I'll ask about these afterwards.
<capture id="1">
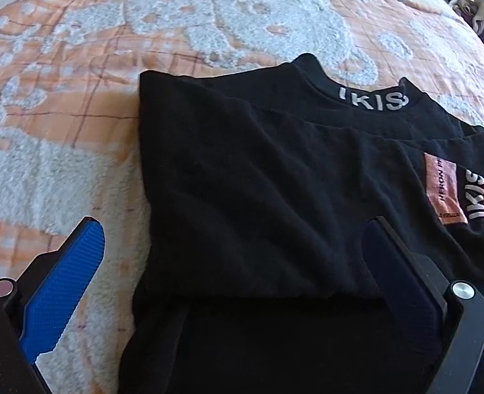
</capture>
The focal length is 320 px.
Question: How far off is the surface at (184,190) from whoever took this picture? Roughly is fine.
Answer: 19 cm.

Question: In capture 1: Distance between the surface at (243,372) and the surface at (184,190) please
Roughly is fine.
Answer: 11 cm.

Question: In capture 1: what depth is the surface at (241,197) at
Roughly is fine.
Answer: 19 cm.

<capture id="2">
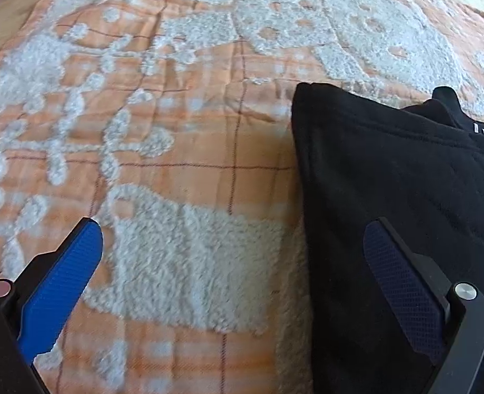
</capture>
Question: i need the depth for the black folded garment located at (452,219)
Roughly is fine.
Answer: 17 cm.

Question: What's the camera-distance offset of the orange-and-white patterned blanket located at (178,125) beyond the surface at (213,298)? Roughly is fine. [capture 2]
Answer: 4 cm.

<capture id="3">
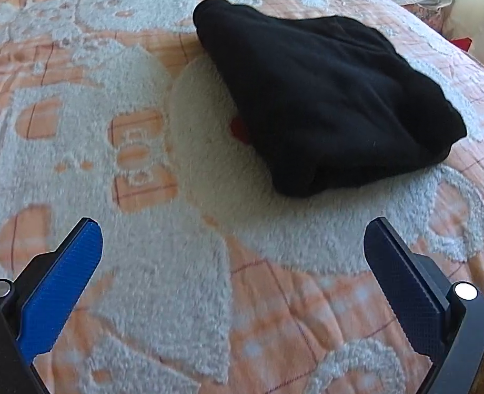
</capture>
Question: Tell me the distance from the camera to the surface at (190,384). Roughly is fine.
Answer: 16 cm.

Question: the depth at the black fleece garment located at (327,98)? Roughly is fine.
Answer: 21 cm.

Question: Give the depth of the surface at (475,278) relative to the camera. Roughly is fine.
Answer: 22 cm.

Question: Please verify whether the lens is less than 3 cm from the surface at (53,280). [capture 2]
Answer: No.

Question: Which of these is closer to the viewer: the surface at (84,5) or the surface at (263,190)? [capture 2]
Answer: The surface at (263,190).

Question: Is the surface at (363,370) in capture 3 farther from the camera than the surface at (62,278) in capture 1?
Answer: Yes.

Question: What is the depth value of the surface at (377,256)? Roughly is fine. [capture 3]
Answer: 11 cm.

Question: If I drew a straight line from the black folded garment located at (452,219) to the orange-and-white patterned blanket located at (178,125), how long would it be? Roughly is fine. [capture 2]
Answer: 18 cm.

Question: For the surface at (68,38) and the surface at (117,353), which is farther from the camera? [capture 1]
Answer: The surface at (68,38).

